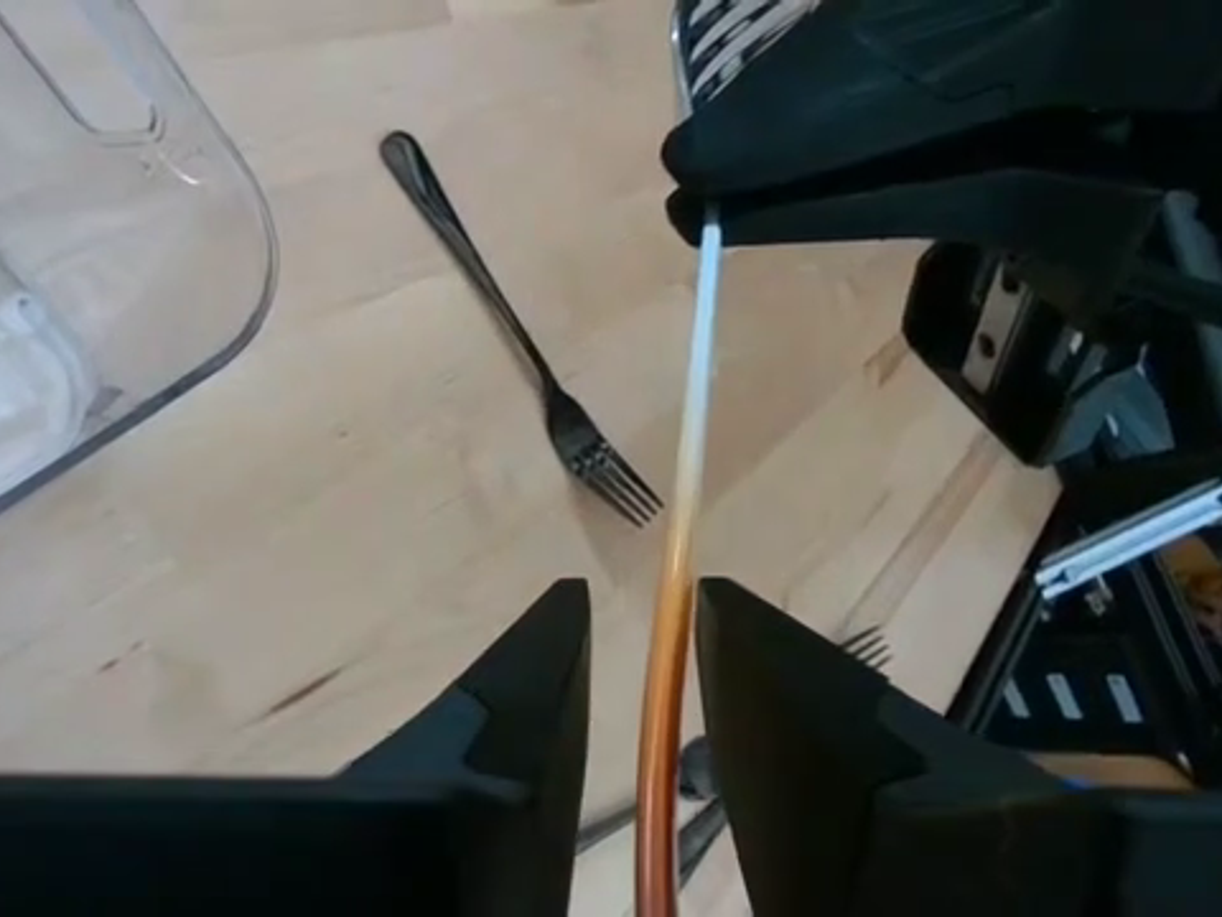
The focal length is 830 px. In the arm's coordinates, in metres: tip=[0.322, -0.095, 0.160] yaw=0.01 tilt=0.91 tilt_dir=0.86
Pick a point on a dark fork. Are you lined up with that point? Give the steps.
Dark fork: at (510, 327)
Spot straight below the gripper: (216, 664)
Offset right in the picture: about 0.095 m
Offset up in the picture: about 0.132 m
Picture right, in the arm's axes = (cos(yaw), sin(yaw)) = (cos(0.01), sin(0.01)) = (1.000, 0.010)
Picture up, in the arm's axes = (-sin(yaw), cos(yaw)) = (-0.010, 1.000)
Move = offset right * picture right + offset up * picture up = 0.095 * (1.000, 0.010) + 0.132 * (-0.010, 1.000) = (0.094, 0.133) m
New position = tip + move = (0.322, -0.095) + (0.094, 0.133) = (0.416, 0.038) m
Length of the move = sqrt(0.094^2 + 0.133^2) = 0.163 m
Lined up (within 0.02 m)? 0.163 >= 0.02, so no
